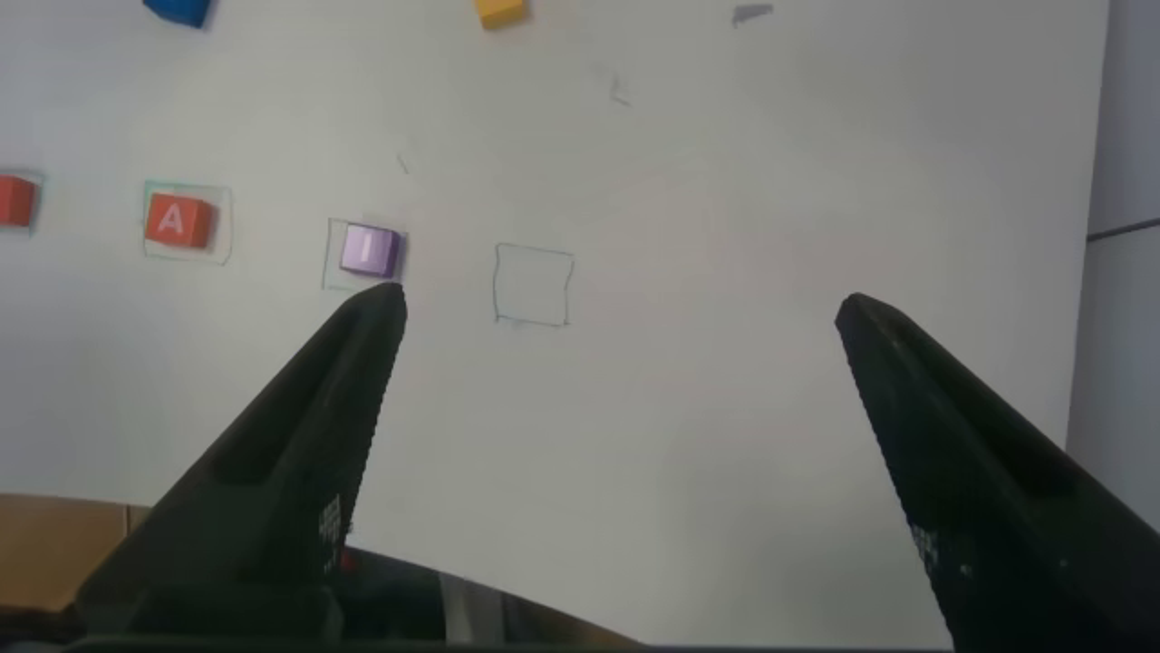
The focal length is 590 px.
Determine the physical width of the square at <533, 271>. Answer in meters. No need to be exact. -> About 0.05 m, judging by the image.
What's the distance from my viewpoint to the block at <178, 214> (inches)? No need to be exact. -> The camera is 14 in from the block at <178, 214>.
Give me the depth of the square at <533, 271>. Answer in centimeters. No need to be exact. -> Its depth is about 38 cm.
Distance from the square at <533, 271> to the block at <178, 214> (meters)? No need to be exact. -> Looks like 0.22 m.
